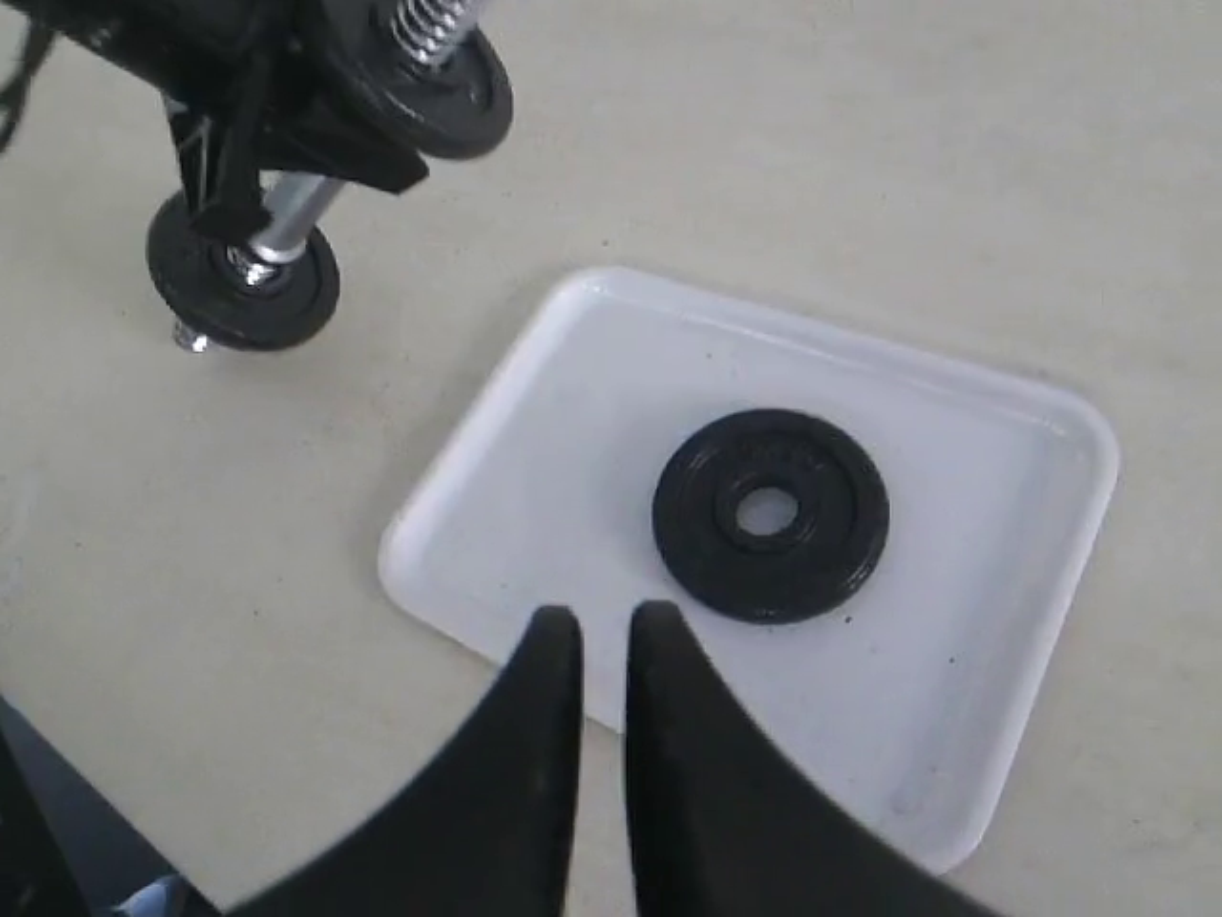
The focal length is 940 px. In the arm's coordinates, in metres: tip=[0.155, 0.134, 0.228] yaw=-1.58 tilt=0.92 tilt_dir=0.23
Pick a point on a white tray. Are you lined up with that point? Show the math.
White tray: pixel (898, 698)
Where the gripper would land if it went straight down: (802, 856)
Error right in the picture ≈ 0.039 m
Error up in the picture ≈ 0.050 m
Picture right, in the arm's axes = (cos(yaw), sin(yaw)) = (cos(-1.58), sin(-1.58)) = (-0.009, -1.000)
Picture up, in the arm's axes = (-sin(yaw), cos(yaw)) = (1.000, -0.009)
Move = error right × picture right + error up × picture up = 0.039 × (-0.009, -1.000) + 0.050 × (1.000, -0.009) = (0.050, -0.039) m
Goal = tip + move = (0.155, 0.134) + (0.050, -0.039) = (0.205, 0.095) m
Length of the move = √(0.050² + (-0.039)²) = 0.063 m
Lined up (within 0.02 m)? 0.063 ≥ 0.02, so no
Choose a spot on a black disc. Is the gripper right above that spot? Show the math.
Black disc: pixel (787, 572)
Where the gripper would land if it went straight down: (802, 856)
Error right in the picture ≈ 0.005 m
Error up in the picture ≈ 0.096 m
Picture right, in the arm's axes = (cos(yaw), sin(yaw)) = (cos(-1.58), sin(-1.58)) = (-0.009, -1.000)
Picture up, in the arm's axes = (-sin(yaw), cos(yaw)) = (1.000, -0.009)
Move = error right × picture right + error up × picture up = 0.005 × (-0.009, -1.000) + 0.096 × (1.000, -0.009) = (0.096, -0.006) m
Goal = tip + move = (0.155, 0.134) + (0.096, -0.006) = (0.251, 0.128) m
Length of the move = √(0.096² + (-0.006)²) = 0.096 m
Lined up (within 0.02 m)? 0.096 ≥ 0.02, so no
